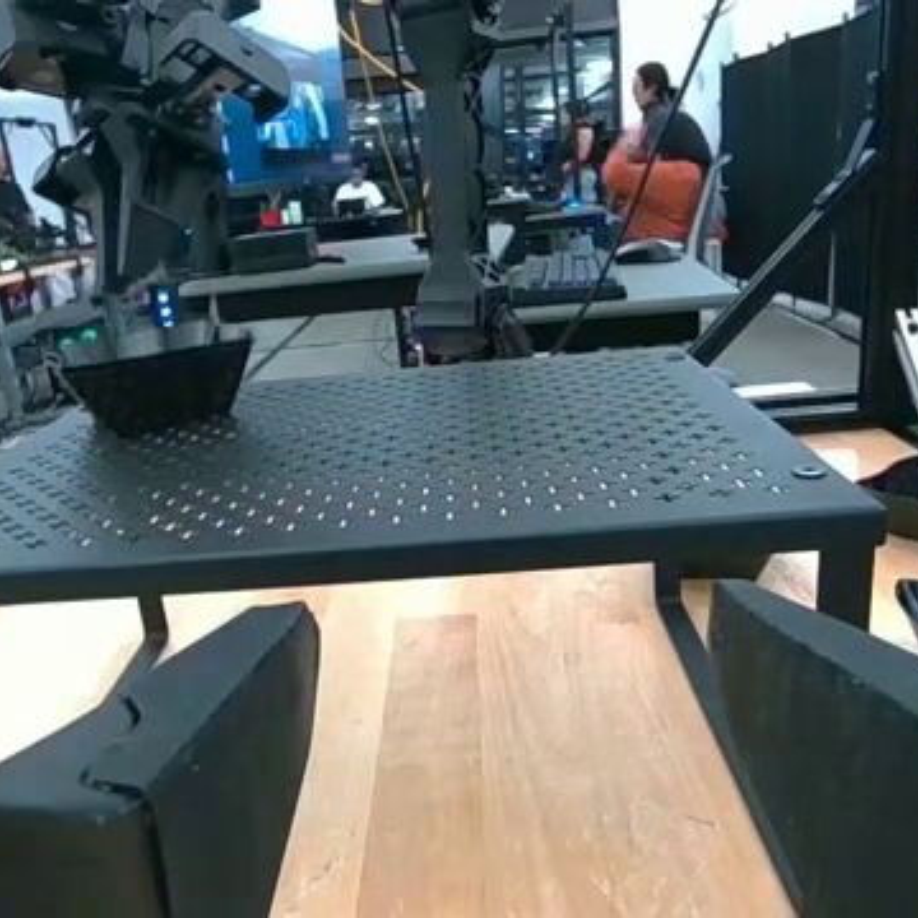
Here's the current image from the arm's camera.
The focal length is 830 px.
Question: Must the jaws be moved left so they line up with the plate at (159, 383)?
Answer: yes

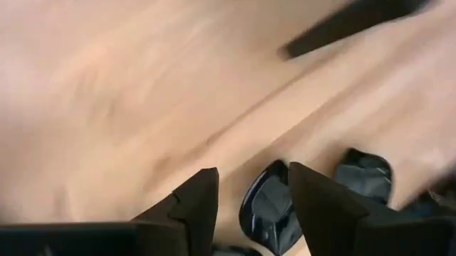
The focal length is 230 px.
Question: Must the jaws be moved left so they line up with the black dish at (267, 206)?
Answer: no

